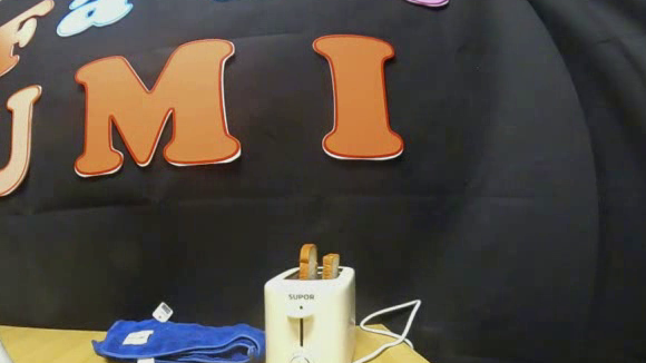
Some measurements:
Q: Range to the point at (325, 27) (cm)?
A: About 70 centimeters.
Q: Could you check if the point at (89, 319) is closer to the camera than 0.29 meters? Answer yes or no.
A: No.
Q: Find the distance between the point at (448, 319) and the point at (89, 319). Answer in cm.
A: About 77 centimeters.
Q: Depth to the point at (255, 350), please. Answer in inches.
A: About 19 inches.
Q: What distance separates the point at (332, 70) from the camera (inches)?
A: About 27 inches.
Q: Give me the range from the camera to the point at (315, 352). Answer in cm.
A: About 42 centimeters.
